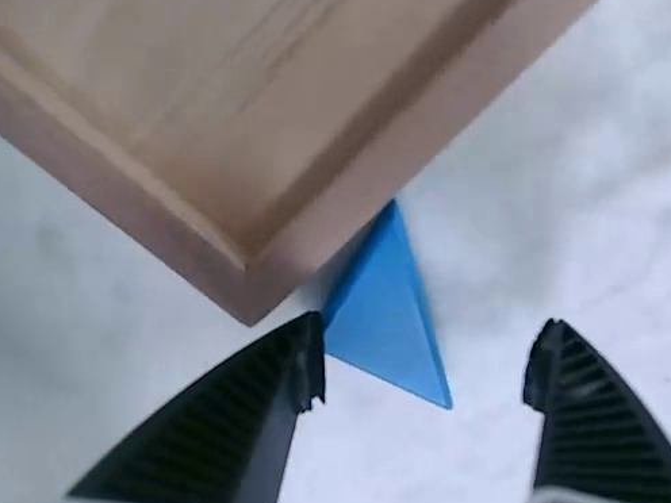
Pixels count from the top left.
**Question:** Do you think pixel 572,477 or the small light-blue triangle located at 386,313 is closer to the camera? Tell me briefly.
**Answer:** The closer one is pixel 572,477.

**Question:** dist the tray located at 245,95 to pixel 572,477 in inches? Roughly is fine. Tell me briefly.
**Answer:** Estimated: 3in.

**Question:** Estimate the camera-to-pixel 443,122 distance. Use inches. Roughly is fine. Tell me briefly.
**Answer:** It's 4in away.

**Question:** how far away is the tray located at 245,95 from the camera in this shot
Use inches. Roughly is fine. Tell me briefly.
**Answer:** About 4in from the camera.

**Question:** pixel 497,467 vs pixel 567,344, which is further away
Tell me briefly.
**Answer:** Pixel 497,467, by depth.

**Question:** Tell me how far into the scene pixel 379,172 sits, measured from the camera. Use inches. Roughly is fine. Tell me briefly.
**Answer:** Looks like 4in.

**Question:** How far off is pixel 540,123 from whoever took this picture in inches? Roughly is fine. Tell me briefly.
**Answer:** Pixel 540,123 sits about 5in away.

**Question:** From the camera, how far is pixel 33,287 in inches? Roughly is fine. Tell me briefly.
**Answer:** The camera is 5in from pixel 33,287.

